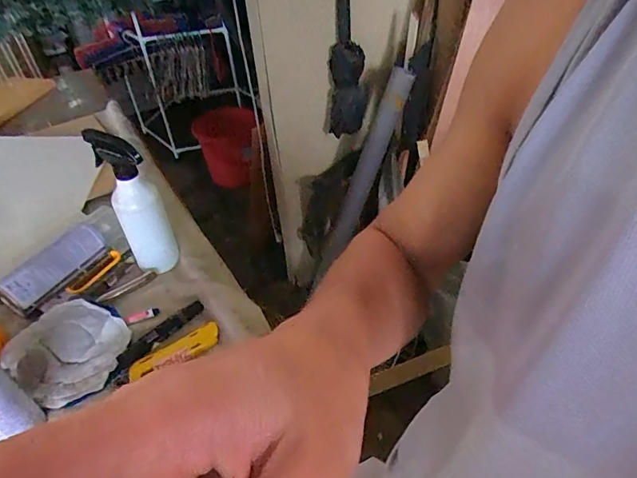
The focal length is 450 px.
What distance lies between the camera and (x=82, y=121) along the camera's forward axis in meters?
1.132

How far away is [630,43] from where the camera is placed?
17.0 centimetres

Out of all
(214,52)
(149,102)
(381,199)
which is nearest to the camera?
(381,199)

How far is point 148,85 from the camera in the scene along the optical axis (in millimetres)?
2410

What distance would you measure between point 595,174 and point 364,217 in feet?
3.822

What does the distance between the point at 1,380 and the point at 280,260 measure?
144.1 centimetres

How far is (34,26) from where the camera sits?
175.1 cm

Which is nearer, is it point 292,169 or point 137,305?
point 137,305

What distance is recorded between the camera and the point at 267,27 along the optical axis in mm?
1057

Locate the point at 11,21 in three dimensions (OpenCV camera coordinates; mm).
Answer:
(-1132, -803, 1655)

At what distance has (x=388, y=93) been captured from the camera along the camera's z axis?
1.169 meters

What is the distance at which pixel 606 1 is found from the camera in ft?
0.614

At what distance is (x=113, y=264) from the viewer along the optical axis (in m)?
0.740

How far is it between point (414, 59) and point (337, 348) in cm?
111.5

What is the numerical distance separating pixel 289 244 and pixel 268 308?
1.545 ft

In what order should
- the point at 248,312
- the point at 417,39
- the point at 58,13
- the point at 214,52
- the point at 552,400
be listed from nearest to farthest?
the point at 552,400, the point at 248,312, the point at 417,39, the point at 58,13, the point at 214,52

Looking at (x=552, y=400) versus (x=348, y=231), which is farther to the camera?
(x=348, y=231)

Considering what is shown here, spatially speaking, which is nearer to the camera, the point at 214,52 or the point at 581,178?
the point at 581,178

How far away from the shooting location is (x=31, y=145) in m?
1.034

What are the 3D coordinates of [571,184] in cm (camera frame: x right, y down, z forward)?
(10.4, -2.3, 18.5)

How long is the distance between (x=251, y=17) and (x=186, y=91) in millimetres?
1351

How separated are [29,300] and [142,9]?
1.646m

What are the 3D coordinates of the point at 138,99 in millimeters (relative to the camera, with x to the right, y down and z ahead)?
(-989, -767, 2468)
